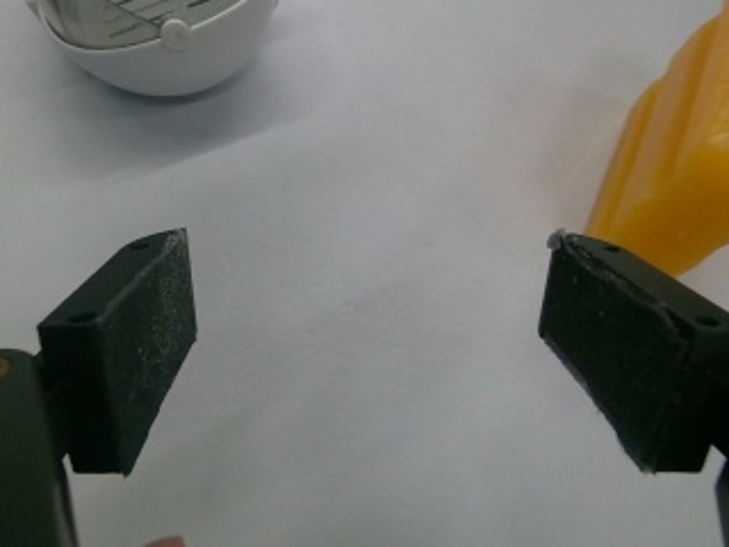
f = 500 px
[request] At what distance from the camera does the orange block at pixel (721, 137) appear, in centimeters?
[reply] roughly 13.7 cm
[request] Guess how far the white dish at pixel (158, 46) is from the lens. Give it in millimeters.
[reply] roughly 160 mm
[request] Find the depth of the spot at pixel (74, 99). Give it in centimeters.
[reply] roughly 19.8 cm
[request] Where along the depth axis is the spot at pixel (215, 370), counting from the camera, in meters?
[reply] roughly 0.155 m
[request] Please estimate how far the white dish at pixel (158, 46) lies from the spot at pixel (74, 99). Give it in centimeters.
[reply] roughly 6.5 cm
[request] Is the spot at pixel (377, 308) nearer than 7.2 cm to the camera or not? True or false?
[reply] false
